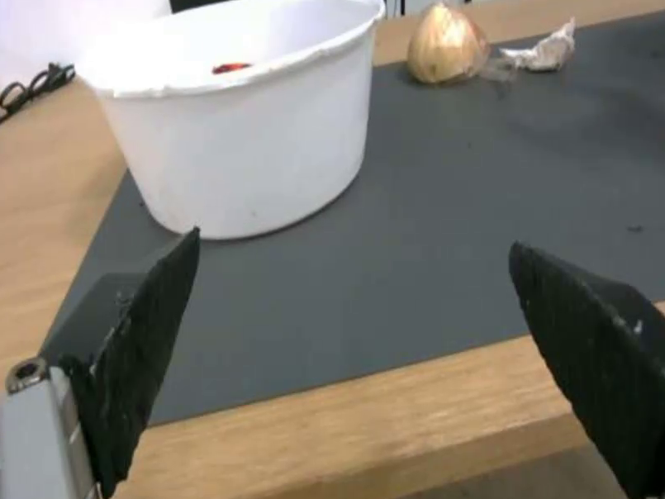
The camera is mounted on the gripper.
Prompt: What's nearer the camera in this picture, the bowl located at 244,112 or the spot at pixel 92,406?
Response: the spot at pixel 92,406

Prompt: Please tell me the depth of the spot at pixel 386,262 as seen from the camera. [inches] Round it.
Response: ~10 in

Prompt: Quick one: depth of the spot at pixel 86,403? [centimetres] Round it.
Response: ~7 cm

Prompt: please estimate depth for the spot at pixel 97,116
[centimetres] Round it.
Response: ~50 cm

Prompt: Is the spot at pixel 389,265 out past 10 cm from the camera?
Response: yep

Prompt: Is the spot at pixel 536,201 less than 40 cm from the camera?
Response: yep

